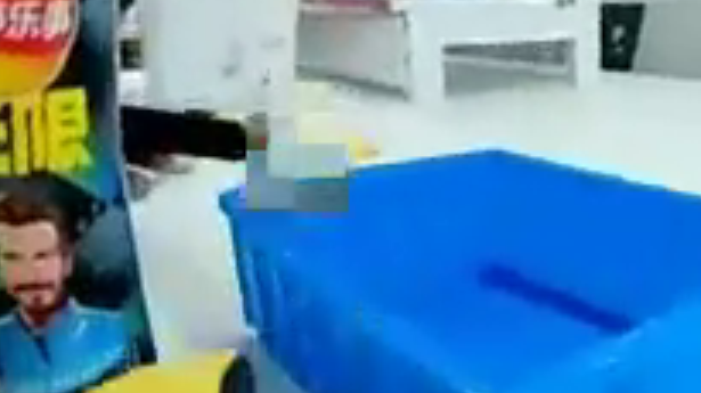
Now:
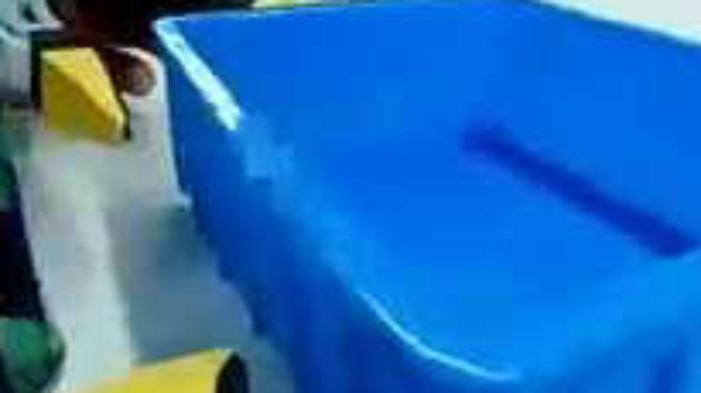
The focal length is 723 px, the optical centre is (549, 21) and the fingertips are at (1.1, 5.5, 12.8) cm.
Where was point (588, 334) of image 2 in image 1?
[570, 378]
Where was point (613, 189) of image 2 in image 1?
[594, 302]
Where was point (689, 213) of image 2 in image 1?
[652, 314]
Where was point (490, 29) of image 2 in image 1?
[482, 183]
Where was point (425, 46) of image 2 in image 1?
[434, 203]
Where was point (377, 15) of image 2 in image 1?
[390, 181]
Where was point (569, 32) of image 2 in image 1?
[545, 181]
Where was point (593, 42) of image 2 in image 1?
[571, 188]
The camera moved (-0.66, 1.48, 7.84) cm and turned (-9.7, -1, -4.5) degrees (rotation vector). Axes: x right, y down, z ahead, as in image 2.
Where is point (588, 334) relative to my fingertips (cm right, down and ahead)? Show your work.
Same point in image 1: (570, 378)
Lens distortion: too large to triangulate
Depth by eye ≈ 9.1 cm
Right of the camera ≈ 0.5 cm
Down from the camera ≈ 4.2 cm
From the fingertips = (right, down, depth) − fingertips = (0.5, 4.2, 9.1) − (1.1, 5.5, 12.8) = (-0.6, -1.3, -3.7) cm
Would the fingertips close on that exact spot? maybe
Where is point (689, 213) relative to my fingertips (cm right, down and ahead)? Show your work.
Same point in image 1: (652, 314)
Lens distortion: large, but it mostly cancels out here
With the camera's turn undone = (652, 314) rotated by (9.7, 1, 4.5) degrees = (642, 187)
Disparity in x = 642 − 689 = -47 px
Pixels from centre = 642 − 549 = 93 px
Depth = (focal length × move right − pixels from centre × move ahead) / disparity = (723 × (-0.66) − 93 × 7.84) / (-47) = (-477.18 − 729.12) / (-47) = -1206.3 / (-47) = 25.7 cm
Right of the camera ≈ 5.2 cm
Down from the camera ≈ 7.1 cm
From the fingertips = (right, down, depth) − fingertips = (5.2, 7.1, 25.7) − (1.1, 5.5, 12.8) = (4.1, 1.6, 12.9) cm
Would the fingertips close on that exact spot? no
